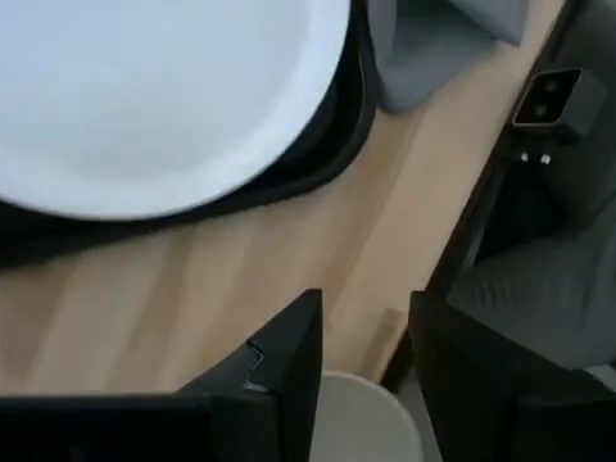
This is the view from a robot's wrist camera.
Getting the TCP in line with the grey napkin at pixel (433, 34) takes 67 millimetres right and 91 millimetres up.
Along the gripper's pointing direction, the grey napkin lies ahead of the fingertips by 249 millimetres.
